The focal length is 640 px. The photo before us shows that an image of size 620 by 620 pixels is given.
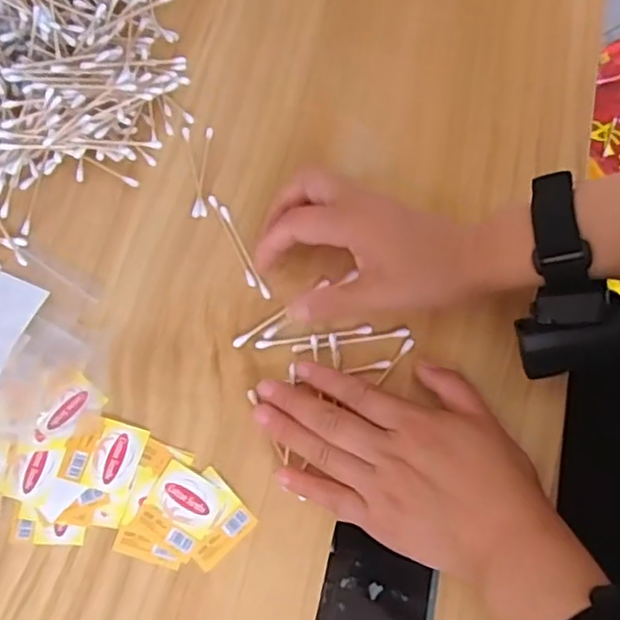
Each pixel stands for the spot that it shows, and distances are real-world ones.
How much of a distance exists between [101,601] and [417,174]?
322 mm

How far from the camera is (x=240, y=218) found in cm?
42.7

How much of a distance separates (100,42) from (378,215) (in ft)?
0.82

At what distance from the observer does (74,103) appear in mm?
436

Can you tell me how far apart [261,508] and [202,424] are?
0.06m

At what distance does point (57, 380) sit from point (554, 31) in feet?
1.40

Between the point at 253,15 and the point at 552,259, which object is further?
the point at 253,15

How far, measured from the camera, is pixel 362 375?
0.38 meters

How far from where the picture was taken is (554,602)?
0.914 feet

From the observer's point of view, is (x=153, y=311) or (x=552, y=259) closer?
(x=552, y=259)

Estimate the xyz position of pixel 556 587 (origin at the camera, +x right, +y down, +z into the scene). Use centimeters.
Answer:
(10.9, 12.2, 28.2)

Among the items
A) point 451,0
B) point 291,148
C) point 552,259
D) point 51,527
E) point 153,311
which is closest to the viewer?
point 552,259

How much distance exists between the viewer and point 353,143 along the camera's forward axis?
449 mm

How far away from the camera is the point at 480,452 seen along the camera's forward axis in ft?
1.09

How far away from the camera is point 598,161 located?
1032 millimetres

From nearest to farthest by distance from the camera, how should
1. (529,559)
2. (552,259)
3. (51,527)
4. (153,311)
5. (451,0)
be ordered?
1. (529,559)
2. (552,259)
3. (51,527)
4. (153,311)
5. (451,0)

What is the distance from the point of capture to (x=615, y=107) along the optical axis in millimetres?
1068

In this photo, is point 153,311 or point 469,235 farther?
point 153,311

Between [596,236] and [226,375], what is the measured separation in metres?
0.22

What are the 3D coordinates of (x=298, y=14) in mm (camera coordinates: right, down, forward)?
(-9, -227, 489)

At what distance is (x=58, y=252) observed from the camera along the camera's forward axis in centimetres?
42.4

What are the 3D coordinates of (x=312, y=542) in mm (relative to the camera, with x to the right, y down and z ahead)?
(2, 129, 358)

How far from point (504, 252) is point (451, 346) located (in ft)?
0.23
